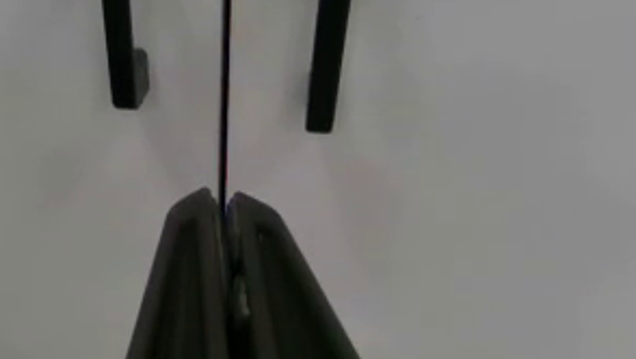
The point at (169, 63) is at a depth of 29.4 centimeters.
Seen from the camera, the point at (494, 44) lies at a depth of 29.2 centimeters.
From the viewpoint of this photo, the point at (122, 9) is 25.5 centimeters away.
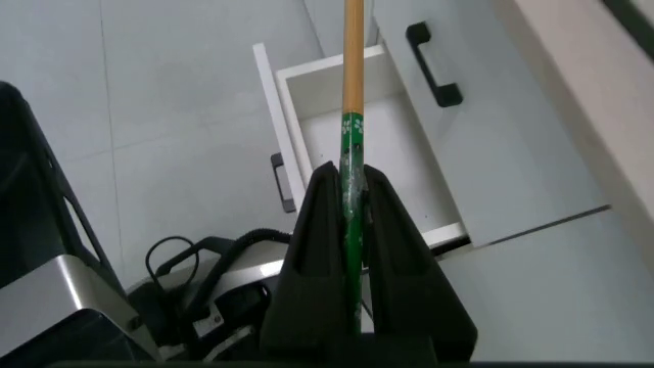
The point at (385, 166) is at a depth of 56.9 centimeters.
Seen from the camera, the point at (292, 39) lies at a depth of 102.7 centimeters.
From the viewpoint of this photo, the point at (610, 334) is 22.2 centimeters away.
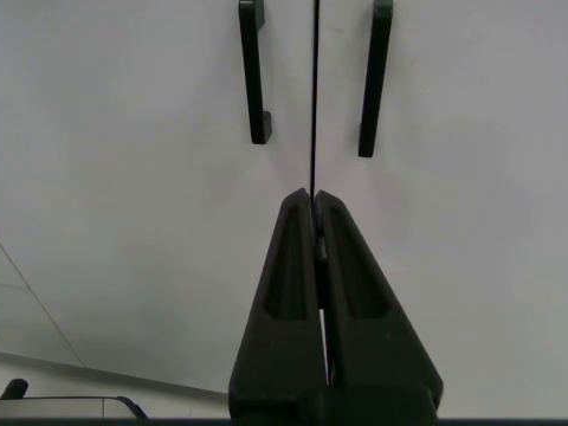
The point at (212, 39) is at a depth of 26.2 centimeters.
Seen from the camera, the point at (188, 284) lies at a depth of 45.4 centimeters.
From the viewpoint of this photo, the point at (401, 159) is 30.1 centimeters away.
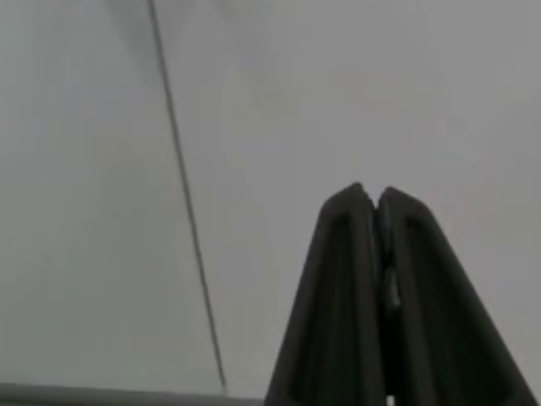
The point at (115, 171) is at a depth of 58.1 centimeters.
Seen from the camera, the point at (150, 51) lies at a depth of 50.9 centimeters.
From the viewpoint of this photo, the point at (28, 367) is 77.0 centimeters away.
